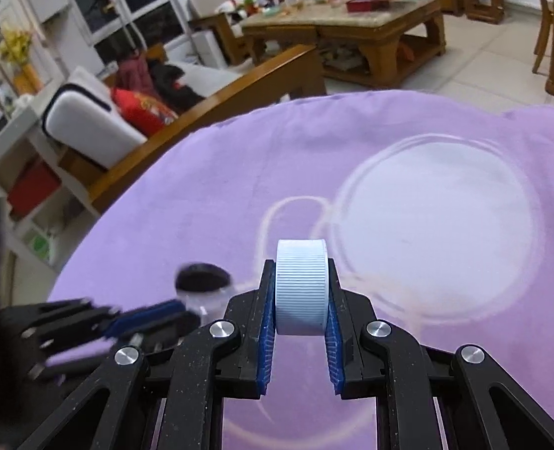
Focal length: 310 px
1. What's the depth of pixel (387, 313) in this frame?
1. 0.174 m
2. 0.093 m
1. 0.174 m
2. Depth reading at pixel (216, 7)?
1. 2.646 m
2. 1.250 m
1. 2.646 m
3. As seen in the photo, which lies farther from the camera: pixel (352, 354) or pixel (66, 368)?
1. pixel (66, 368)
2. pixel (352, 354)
1. pixel (66, 368)
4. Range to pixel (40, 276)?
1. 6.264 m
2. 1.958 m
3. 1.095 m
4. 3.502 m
3. 1.095 m
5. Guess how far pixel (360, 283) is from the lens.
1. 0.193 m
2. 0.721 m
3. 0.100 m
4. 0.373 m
1. 0.193 m
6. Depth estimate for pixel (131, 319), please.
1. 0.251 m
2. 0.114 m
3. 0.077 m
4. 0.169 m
4. 0.169 m
